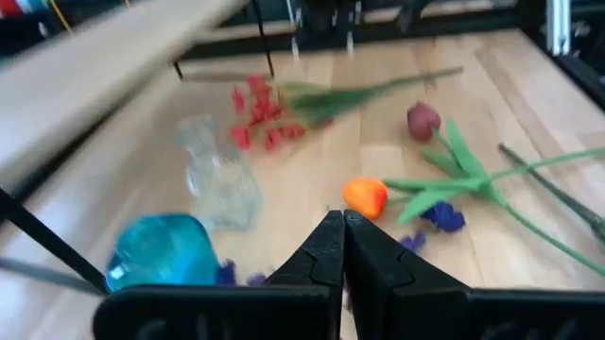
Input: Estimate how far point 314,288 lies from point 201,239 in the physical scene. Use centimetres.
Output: Somewhere around 19.8 cm.
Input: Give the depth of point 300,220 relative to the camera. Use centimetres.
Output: Maybe 31.1 cm.
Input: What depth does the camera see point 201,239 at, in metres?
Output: Looks like 0.217 m.
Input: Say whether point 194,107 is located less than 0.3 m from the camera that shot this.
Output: No
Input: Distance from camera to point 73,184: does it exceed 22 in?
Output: No
